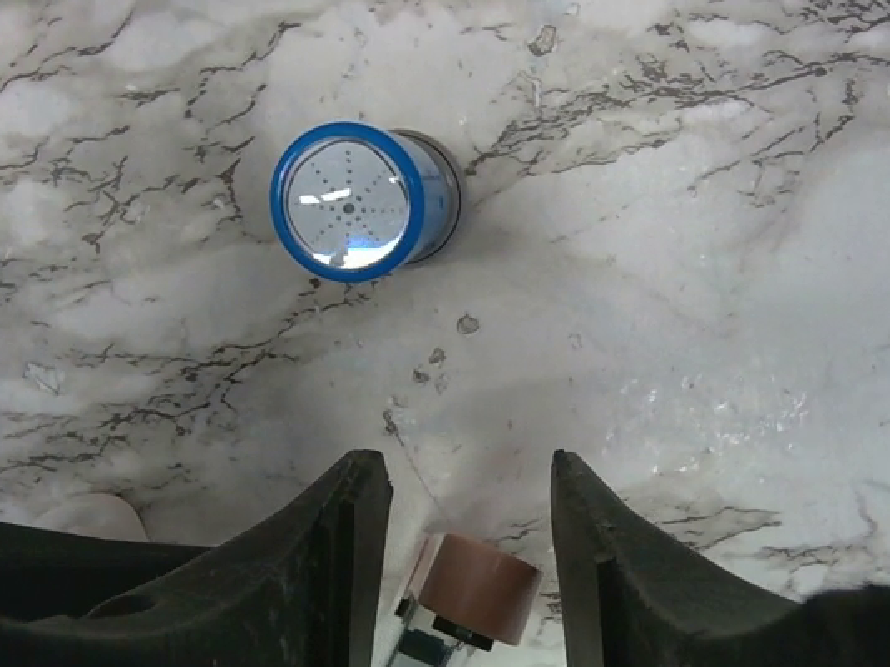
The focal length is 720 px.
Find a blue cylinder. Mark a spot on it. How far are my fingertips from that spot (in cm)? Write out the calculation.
Where the fingertips would meet: at (466, 466), depth: about 14.9 cm
Blue cylinder: at (366, 195), depth: about 12.4 cm
Forward = object depth - fingertip depth = 12.4 - 14.9 = -2.5 cm
Right of the fingertips: about -1.6 cm
Down from the fingertips: about -5.0 cm
Straight-line distance = sqrt(forward^2 + right^2 + down^2) = sqrt((-2.5)^2 + (-1.6)^2 + (-5.0)^2) = 5.8 cm
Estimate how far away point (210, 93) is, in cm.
18.1
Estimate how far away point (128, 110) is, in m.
0.184
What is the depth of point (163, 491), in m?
0.208
